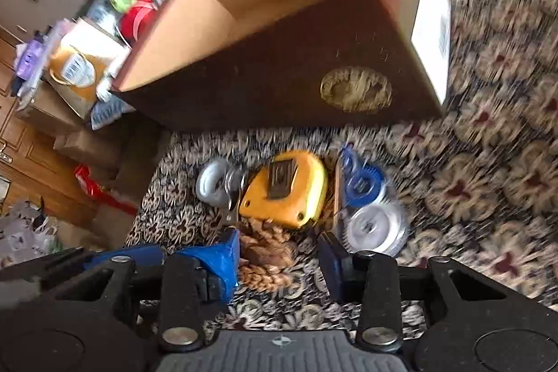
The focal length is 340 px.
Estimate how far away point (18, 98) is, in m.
1.033
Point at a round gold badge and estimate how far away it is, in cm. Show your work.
Pixel: (355, 88)
Edges: (319, 89), (392, 89)
Size in the image = 392 - 319 = 73 px
True size ≈ 4.3 cm
Distance = focal length × true size / size in the image = 340 × 4.3 / 73 = 20.0 cm
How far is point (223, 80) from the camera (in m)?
0.215
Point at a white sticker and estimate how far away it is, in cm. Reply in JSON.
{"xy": [432, 39], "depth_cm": 17.7}
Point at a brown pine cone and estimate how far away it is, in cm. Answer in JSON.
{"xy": [268, 253], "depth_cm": 21.2}
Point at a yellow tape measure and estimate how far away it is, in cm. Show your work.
Pixel: (284, 187)
Edges: (277, 223), (295, 150)
Size in the image = √((295 - 277)² + (223 - 150)²) = 75 px
True size ≈ 5.4 cm
Distance = focal length × true size / size in the image = 340 × 5.4 / 75 = 24.5 cm
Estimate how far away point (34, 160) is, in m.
2.025
